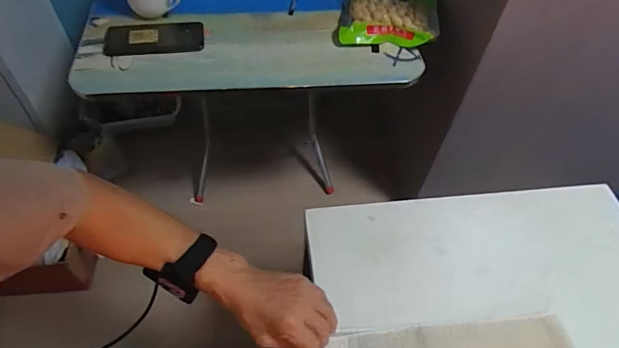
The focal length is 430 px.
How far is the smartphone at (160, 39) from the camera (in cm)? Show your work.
Edge pixels: (103, 41), (204, 36)
Real span across the line of sight ~ 17.2 cm
Apparent span = sqrt((204 - 103)**2 + (41 - 36)**2) = 101 px
Depth = focal length * real span / apparent span = 430 * 17.2 / 101 = 73.2 cm
